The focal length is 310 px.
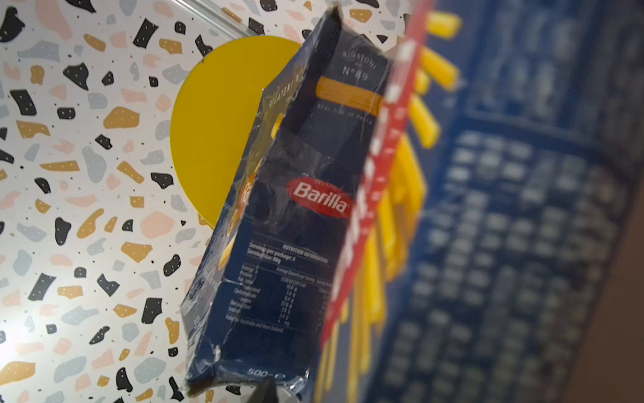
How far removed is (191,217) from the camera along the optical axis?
69.9cm

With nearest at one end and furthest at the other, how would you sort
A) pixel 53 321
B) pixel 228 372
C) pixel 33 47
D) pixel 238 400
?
pixel 228 372 → pixel 33 47 → pixel 53 321 → pixel 238 400

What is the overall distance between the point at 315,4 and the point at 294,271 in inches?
18.64

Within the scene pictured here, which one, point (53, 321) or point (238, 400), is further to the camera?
point (238, 400)

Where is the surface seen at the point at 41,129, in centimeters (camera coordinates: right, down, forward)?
(-50.6, -12.0, 60.3)

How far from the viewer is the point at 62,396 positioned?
64.4cm

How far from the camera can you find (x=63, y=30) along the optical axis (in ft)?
1.948

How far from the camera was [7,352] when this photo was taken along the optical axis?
2.009 ft

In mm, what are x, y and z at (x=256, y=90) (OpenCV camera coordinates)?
(-61, -100, 306)

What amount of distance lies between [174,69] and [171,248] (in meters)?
0.350

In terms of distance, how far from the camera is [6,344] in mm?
610

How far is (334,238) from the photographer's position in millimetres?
159

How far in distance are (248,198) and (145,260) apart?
0.636 meters

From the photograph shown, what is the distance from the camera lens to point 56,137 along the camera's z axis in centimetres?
61.1

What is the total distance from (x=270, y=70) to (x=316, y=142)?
170mm

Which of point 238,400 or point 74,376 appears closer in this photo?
point 74,376

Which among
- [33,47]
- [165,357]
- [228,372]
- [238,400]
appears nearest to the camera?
[228,372]

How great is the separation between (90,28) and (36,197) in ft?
1.008

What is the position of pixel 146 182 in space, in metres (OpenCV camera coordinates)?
(-0.359, -0.035, 0.665)

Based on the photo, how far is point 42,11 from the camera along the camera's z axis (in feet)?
1.908

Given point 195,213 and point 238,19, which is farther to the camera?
point 195,213

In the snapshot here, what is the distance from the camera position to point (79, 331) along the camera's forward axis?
2.127 feet

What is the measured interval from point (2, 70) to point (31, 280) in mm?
352
